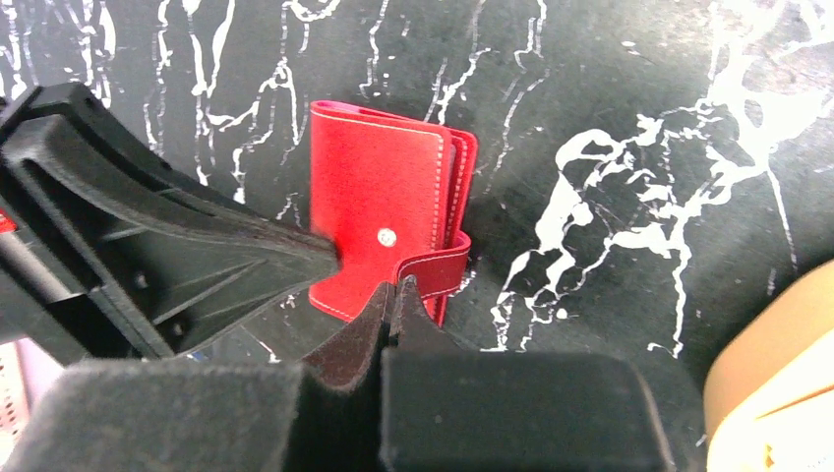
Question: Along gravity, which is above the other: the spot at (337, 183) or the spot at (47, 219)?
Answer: The spot at (47, 219)

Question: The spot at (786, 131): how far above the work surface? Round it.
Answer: 0 in

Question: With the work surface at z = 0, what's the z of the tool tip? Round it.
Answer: 2 in

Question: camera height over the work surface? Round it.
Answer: 7 in

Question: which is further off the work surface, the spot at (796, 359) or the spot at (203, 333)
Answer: The spot at (203, 333)

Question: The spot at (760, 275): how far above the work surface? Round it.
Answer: 0 in

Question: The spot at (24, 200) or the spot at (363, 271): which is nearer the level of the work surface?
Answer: The spot at (363, 271)

